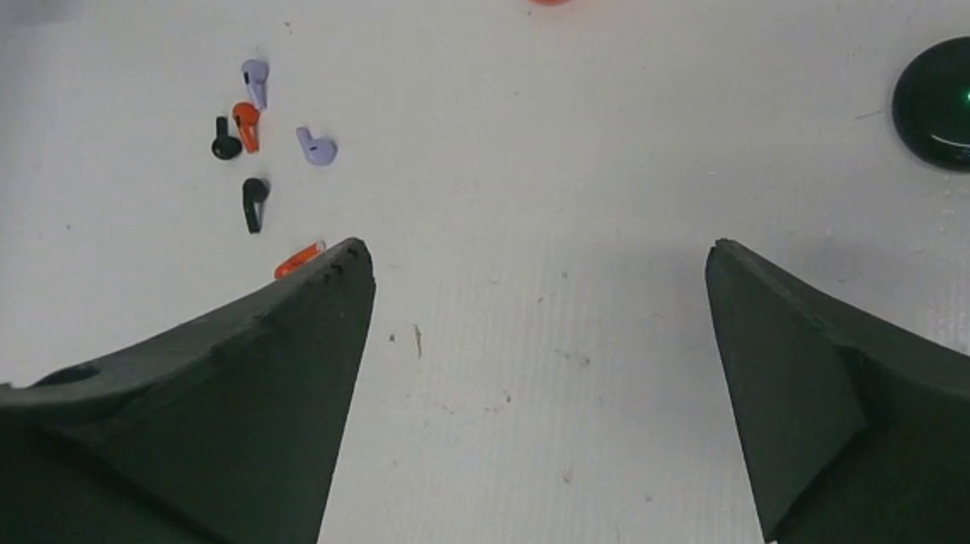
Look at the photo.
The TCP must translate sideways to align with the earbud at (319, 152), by 12.6 cm left.
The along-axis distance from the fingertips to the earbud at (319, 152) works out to 16.3 cm.
